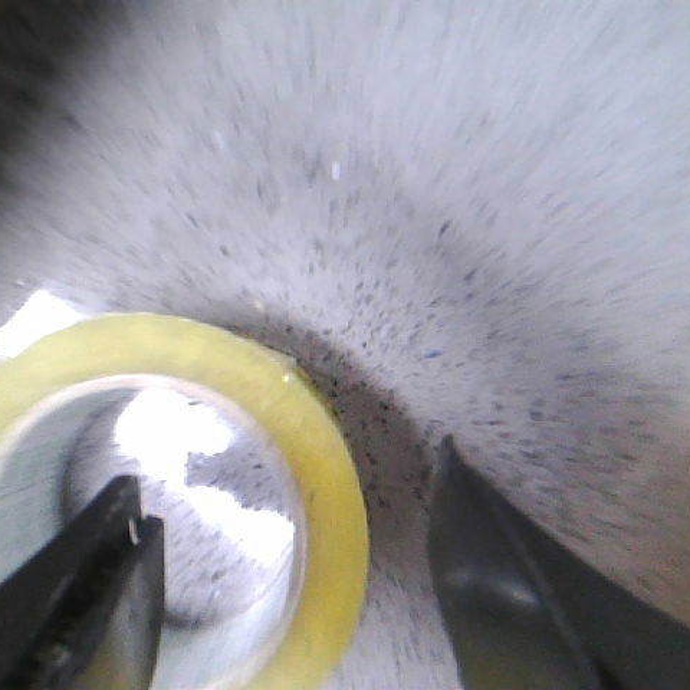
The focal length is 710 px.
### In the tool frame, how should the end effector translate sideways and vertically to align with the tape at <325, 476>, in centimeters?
right by 0.8 and down by 2.1

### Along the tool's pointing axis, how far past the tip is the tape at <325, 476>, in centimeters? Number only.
4.8

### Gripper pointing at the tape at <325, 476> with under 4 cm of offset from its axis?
Yep

